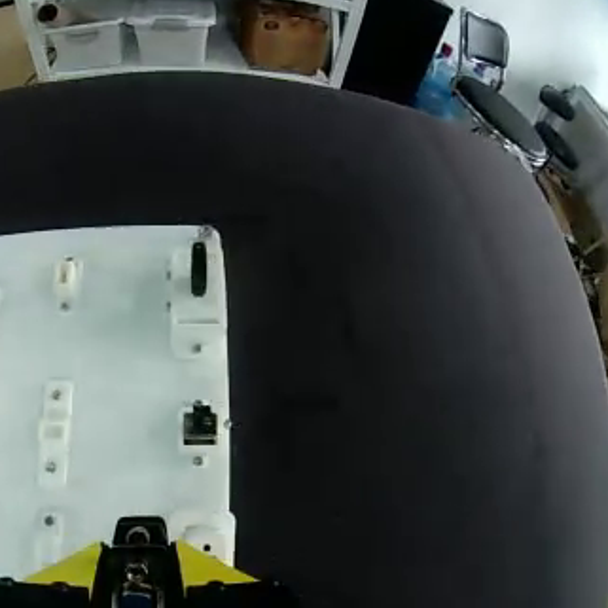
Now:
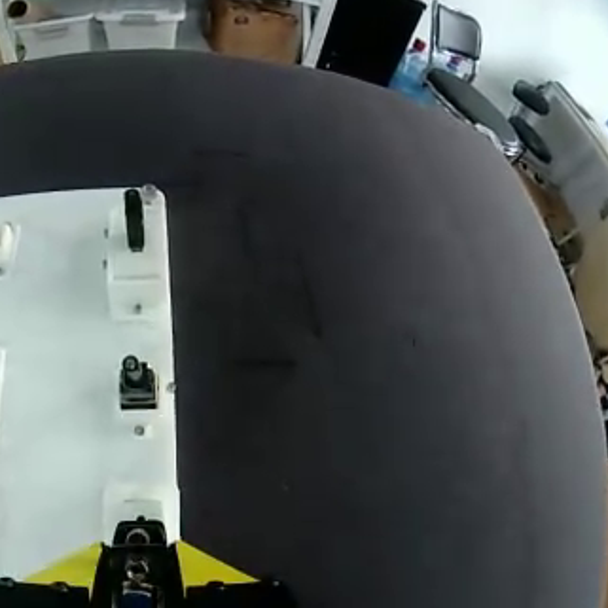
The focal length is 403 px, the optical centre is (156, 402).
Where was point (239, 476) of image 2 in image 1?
[285, 502]
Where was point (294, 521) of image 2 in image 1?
[331, 543]
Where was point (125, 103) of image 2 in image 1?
[175, 133]
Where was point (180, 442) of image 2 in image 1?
[234, 471]
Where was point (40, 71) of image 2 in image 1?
[88, 93]
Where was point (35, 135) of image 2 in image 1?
[88, 164]
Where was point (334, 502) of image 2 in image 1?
[367, 527]
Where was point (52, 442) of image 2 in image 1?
[118, 470]
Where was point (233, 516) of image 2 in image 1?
[278, 538]
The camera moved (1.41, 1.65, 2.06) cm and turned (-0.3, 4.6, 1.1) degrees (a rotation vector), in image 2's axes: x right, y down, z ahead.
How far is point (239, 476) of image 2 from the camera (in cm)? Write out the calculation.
Match in image 1: (285, 502)
Lens distortion: too large to triangulate
Depth by eye ~ 19.4 cm
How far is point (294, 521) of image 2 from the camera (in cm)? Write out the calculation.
Match in image 1: (331, 543)
Lens distortion: too large to triangulate
Depth by eye ~ 19.0 cm
